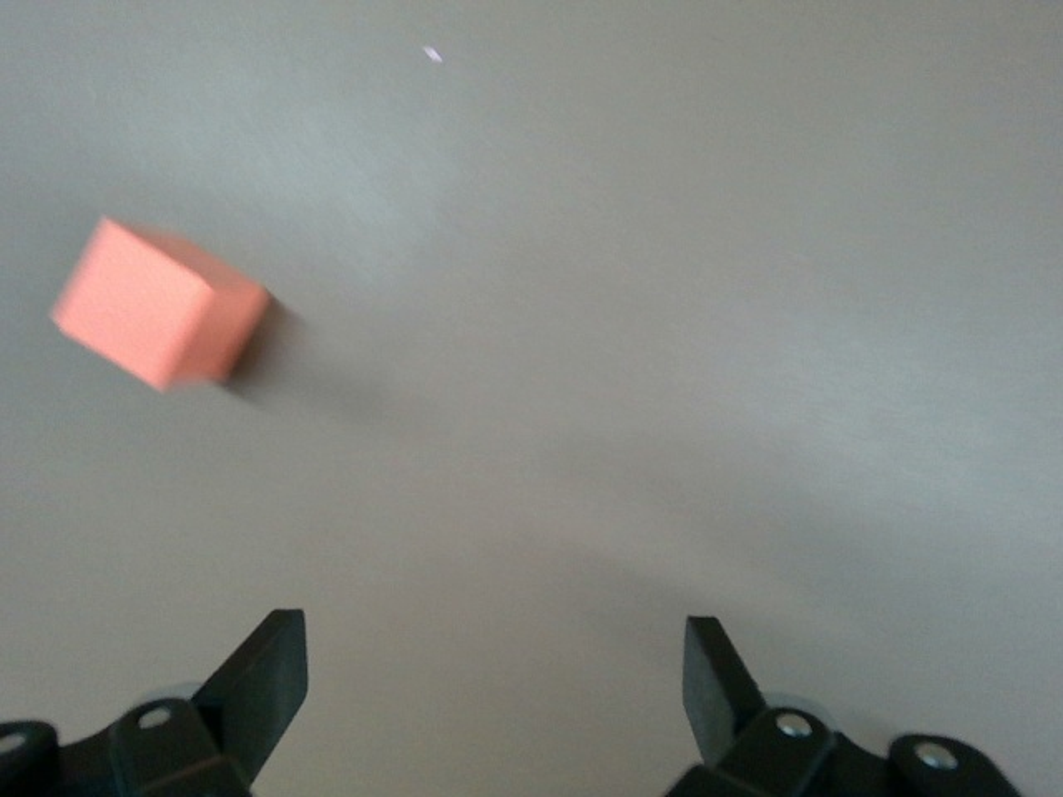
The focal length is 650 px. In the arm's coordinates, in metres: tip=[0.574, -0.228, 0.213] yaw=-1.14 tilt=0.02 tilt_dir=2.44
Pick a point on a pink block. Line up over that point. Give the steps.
Pink block: pixel (150, 299)
Going straight down, the gripper lands at: (526, 475)
Offset right in the picture: about -0.181 m
Offset up in the picture: about 0.103 m
Picture right, in the arm's axes = (cos(yaw), sin(yaw)) = (cos(-1.14), sin(-1.14)) = (0.418, -0.909)
Picture up, in the arm's axes = (-sin(yaw), cos(yaw)) = (0.909, 0.418)
Move = offset right * picture right + offset up * picture up = -0.181 * (0.418, -0.909) + 0.103 * (0.909, 0.418) = (0.018, 0.208) m
Target = tip + move = (0.574, -0.228) + (0.018, 0.208) = (0.592, -0.020) m
Length of the move = sqrt(0.018^2 + 0.208^2) = 0.209 m
Lined up before moving (within 0.02 m)? 0.209 >= 0.02, so no
